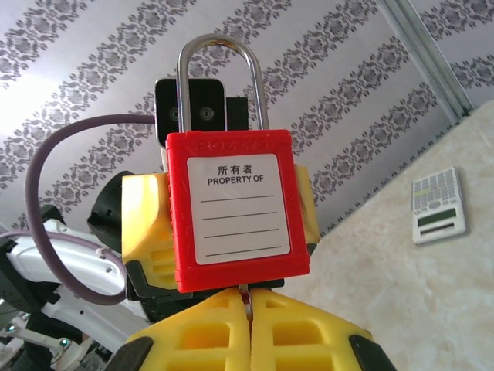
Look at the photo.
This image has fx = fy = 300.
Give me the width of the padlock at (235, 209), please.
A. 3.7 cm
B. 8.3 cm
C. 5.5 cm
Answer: A
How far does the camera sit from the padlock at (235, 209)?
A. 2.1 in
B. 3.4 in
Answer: B
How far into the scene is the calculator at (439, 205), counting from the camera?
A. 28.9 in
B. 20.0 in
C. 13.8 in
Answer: B
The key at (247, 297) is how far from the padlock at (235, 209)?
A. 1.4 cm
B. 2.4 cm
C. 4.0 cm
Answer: B
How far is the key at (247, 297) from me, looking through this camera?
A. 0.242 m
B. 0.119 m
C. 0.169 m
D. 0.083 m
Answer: D
